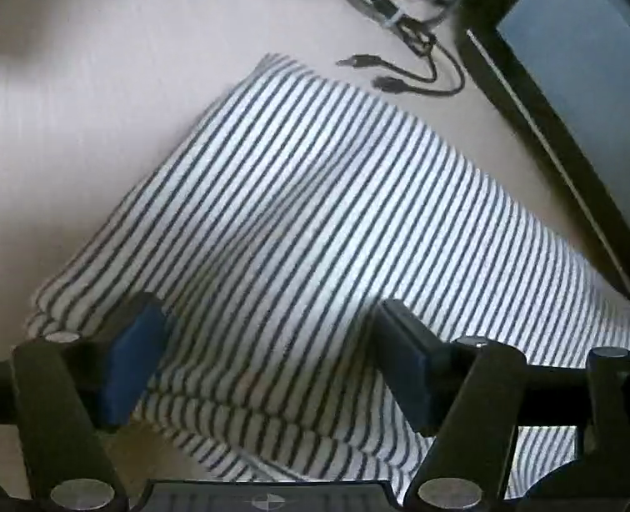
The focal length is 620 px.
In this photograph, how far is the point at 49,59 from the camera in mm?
248

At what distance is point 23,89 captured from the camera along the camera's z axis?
232mm

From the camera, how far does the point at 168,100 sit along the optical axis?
274 mm

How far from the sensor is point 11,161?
0.213m

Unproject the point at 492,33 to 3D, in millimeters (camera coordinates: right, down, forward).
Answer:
(137, -163, 437)

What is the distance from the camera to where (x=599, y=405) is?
0.259 ft

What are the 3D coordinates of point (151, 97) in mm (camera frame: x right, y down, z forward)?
(-74, -71, 270)

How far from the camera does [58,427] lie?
0.075m

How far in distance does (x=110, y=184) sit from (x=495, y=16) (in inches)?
13.16

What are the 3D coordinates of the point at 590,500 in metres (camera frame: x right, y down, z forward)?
(0.031, 0.028, 0.062)

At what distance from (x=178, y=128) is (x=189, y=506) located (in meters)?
0.226

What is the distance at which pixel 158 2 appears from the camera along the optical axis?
0.307 meters

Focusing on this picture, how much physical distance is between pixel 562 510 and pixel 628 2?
0.398 m

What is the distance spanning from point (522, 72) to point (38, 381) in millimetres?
416

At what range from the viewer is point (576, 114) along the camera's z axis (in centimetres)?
39.4

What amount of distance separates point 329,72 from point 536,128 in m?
0.162

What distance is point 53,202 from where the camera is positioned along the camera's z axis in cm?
21.6
